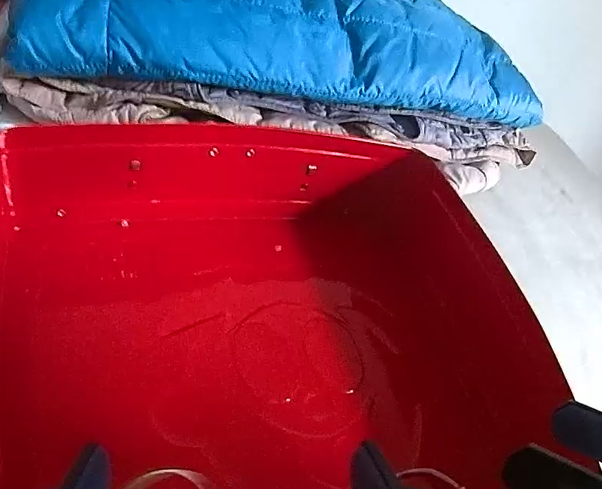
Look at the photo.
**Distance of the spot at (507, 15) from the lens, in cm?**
64.5

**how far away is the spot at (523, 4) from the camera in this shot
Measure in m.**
0.633

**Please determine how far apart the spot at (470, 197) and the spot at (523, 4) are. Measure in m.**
0.483

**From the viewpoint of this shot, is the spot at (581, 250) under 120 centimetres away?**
Yep.

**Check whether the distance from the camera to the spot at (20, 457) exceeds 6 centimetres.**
Yep.

